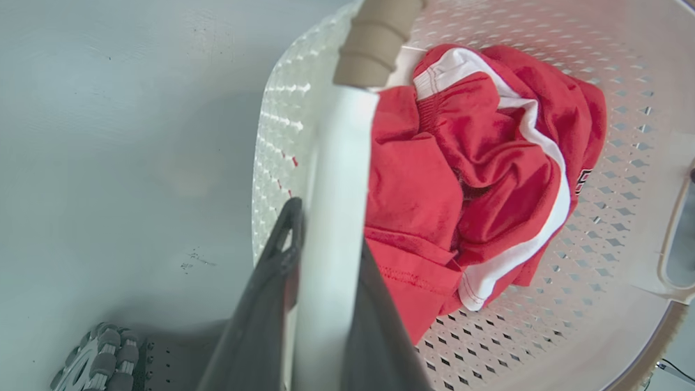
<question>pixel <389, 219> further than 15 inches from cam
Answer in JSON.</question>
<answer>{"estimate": false}</answer>
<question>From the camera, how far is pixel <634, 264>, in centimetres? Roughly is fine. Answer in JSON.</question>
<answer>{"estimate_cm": 26}</answer>
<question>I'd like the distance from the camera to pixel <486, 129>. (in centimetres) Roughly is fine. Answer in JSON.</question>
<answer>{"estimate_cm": 20}</answer>
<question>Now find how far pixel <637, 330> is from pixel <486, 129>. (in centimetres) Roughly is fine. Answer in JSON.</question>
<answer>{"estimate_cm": 18}</answer>
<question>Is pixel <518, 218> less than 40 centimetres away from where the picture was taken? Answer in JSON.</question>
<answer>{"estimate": true}</answer>
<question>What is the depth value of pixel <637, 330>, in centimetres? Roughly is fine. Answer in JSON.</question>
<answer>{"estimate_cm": 24}</answer>
